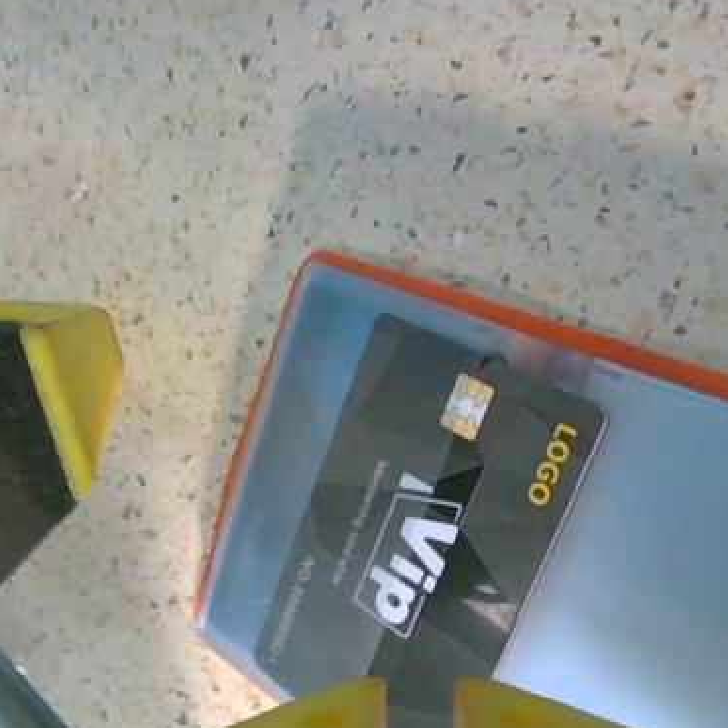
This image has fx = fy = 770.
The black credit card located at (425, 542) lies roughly 6.6 cm from the fingertips.
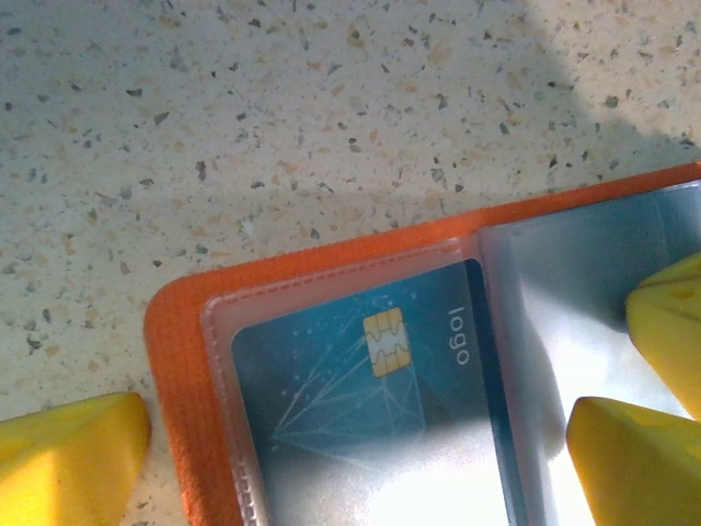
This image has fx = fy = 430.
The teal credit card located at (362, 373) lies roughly 1.1 cm from the fingertips.
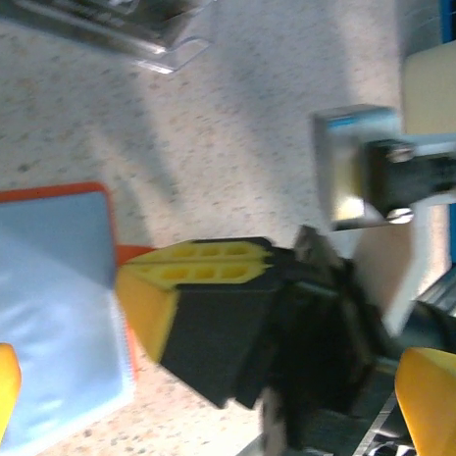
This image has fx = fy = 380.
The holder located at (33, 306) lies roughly 8.5 cm from the fingertips.
